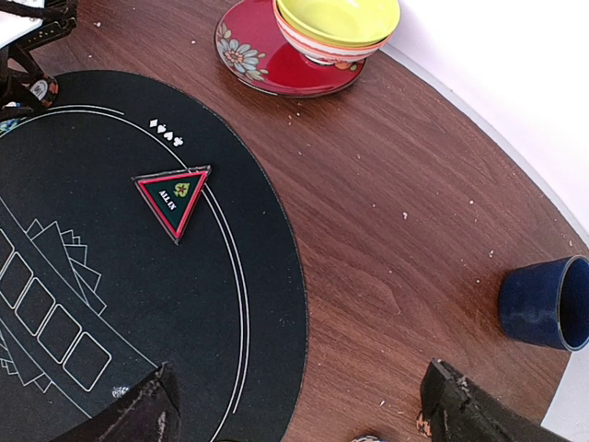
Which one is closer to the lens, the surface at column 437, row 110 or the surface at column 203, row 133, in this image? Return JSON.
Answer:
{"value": "surface at column 203, row 133"}
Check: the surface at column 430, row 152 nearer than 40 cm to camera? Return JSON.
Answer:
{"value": true}
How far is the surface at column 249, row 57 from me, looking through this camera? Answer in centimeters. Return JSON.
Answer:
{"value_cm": 28.0}
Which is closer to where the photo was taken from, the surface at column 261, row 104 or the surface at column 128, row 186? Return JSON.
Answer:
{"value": "surface at column 128, row 186"}
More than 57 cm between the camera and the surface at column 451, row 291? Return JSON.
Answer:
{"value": false}
